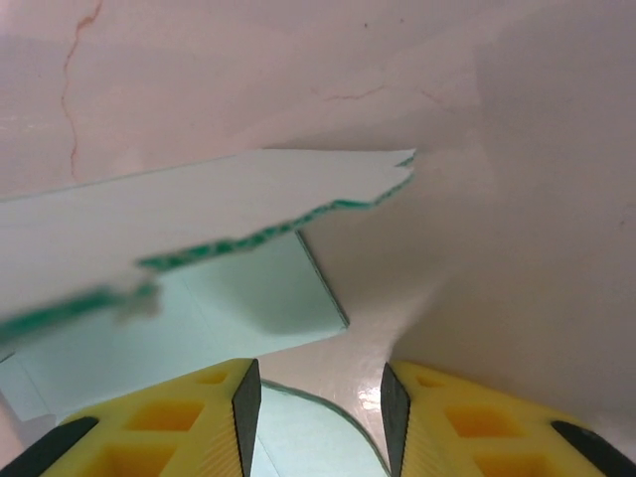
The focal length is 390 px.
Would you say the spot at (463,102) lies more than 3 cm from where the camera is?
yes

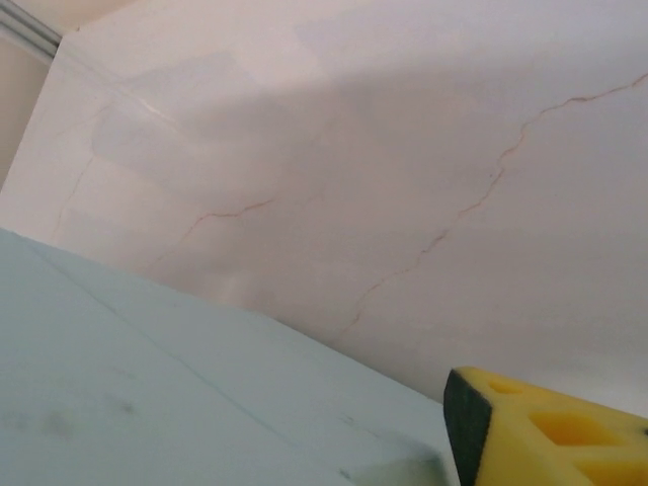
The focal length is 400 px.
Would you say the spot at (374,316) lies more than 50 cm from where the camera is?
no

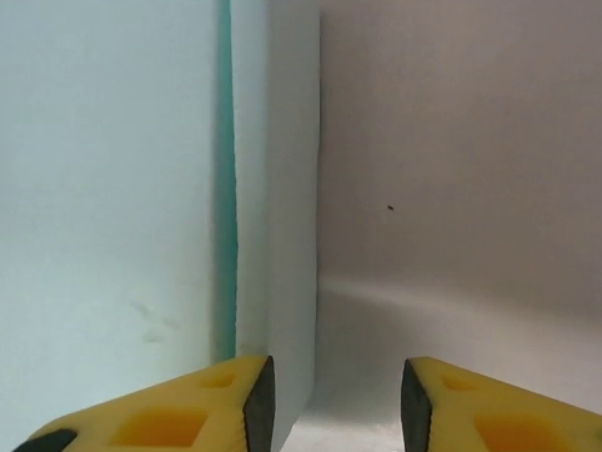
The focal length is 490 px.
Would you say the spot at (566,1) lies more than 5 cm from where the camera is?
yes

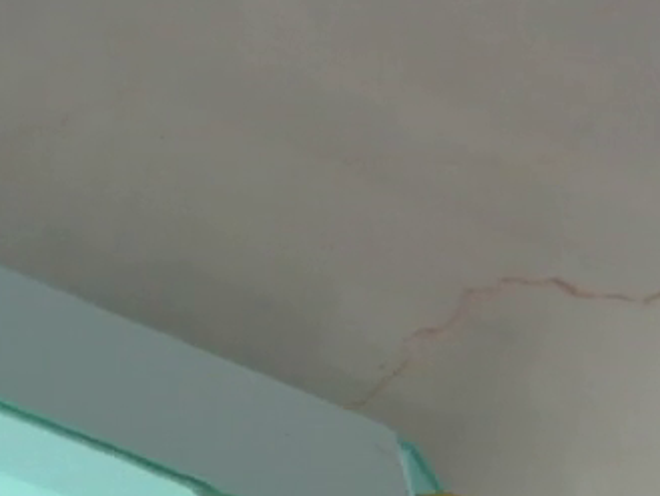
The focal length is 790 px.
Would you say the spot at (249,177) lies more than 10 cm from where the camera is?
yes

